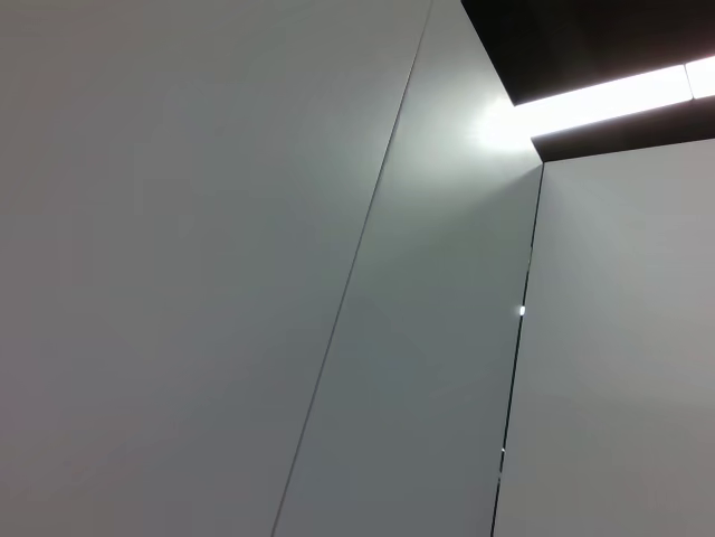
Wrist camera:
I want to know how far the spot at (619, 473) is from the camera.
Roughly 94.6 cm.

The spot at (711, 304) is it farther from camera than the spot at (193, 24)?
Yes.

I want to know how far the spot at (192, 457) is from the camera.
Roughly 49.3 cm.

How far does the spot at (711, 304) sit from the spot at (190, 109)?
Roughly 84.0 cm.

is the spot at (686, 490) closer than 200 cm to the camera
Yes.

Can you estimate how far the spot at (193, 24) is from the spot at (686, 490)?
Roughly 80.9 cm.

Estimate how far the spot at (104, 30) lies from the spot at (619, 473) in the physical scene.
Roughly 85.0 cm.

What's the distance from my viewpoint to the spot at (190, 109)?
Roughly 49.7 cm.

